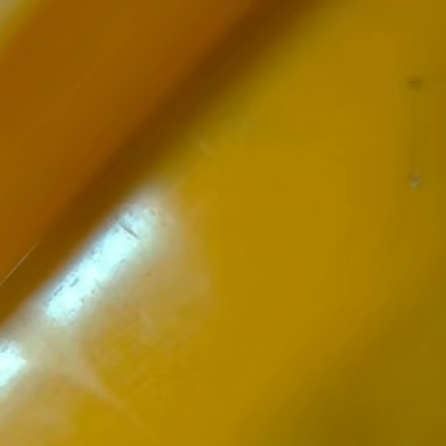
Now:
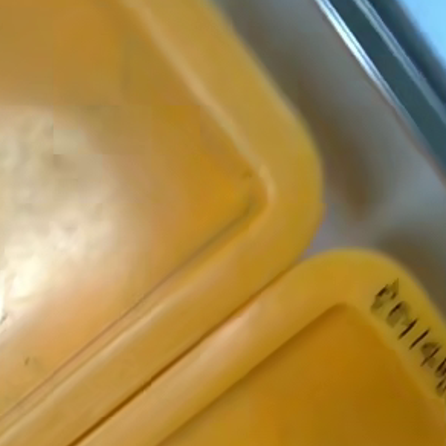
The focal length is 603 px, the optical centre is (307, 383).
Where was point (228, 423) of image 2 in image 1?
[322, 69]
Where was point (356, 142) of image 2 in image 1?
out of view
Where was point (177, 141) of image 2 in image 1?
out of view
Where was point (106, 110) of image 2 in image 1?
out of view
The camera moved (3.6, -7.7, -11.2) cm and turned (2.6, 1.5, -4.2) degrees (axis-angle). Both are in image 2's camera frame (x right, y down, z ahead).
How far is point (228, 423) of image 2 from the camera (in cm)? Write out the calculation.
In image 1: (322, 69)
Lens distortion: small
Without the rotation = (322, 69) rotated by (-2.6, -1.5, 4.2) degrees = (328, 105)
Disparity in y = 105 - 423 = -318 px
Pixels from centre = 105 - 383 = -278 px
Depth = (focal length · move down - pixels from centre · move ahead) / disparity = (603 · (-7.7) - (-278) · (-11.2)) / (-318) = (-4643.1 - 3113.6) / (-318) = -7756.7 / (-318) = 24.4 cm
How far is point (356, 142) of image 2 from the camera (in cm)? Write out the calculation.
In image 1: out of view, so can't triangulate
Depth by eye ≈ 21.7 cm
